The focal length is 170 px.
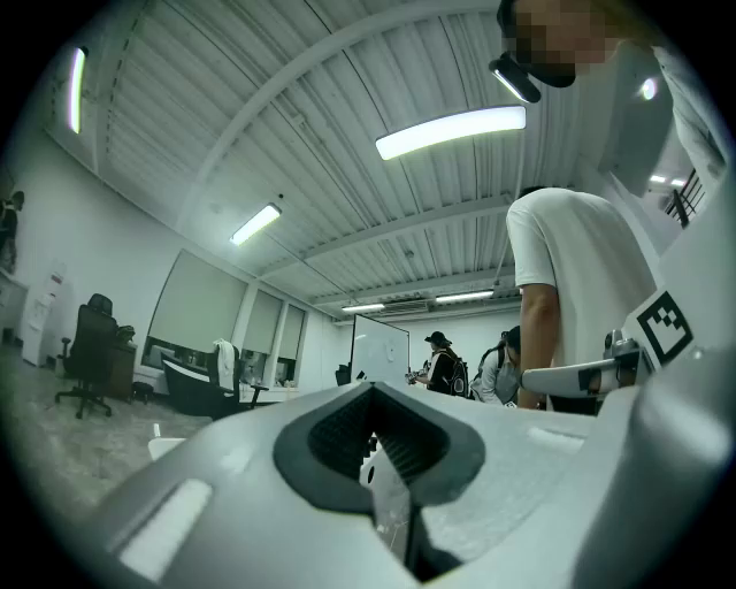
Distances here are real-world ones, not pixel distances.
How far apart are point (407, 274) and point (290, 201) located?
7.745 feet

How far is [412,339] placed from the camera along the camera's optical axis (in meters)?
4.35

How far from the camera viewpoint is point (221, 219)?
6.669ft

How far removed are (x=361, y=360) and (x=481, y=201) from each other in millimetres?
2266

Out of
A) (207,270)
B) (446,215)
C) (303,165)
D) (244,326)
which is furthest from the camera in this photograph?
(244,326)

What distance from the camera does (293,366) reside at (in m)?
4.14

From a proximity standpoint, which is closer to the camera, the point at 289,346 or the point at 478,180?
the point at 478,180

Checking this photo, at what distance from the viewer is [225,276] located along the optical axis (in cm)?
293.7

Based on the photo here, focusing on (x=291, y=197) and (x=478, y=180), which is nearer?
(x=478, y=180)

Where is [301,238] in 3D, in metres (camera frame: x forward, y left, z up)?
(2.526, 1.044, 0.870)

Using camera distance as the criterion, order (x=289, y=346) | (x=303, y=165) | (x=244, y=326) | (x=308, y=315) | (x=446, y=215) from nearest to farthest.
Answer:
1. (x=303, y=165)
2. (x=446, y=215)
3. (x=244, y=326)
4. (x=289, y=346)
5. (x=308, y=315)

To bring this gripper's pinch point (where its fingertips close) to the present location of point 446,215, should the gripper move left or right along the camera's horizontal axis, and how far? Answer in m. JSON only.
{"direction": "right", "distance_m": 0.876}

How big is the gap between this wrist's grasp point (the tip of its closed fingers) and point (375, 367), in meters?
2.04

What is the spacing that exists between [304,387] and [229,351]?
307.3 centimetres

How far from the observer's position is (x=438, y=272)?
3.15 metres

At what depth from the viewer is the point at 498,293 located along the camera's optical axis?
356.3 cm

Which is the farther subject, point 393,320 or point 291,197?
point 393,320

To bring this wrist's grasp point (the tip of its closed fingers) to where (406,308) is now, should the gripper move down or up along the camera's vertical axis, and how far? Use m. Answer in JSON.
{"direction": "down", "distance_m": 0.308}

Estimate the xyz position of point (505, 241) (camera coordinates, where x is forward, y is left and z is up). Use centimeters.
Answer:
(219.5, -208.3, 82.2)

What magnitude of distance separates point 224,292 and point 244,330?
0.86 meters

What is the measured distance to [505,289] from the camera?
334.6cm

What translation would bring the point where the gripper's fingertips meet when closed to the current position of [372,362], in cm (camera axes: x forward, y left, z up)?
(185.5, -2.6, -75.3)

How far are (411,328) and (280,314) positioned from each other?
3.36 metres

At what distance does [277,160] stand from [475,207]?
2178mm

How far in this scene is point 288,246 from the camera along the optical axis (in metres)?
2.71

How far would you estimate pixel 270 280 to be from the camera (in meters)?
3.65

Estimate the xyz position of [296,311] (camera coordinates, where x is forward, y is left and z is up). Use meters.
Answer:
(4.500, 1.985, -0.451)
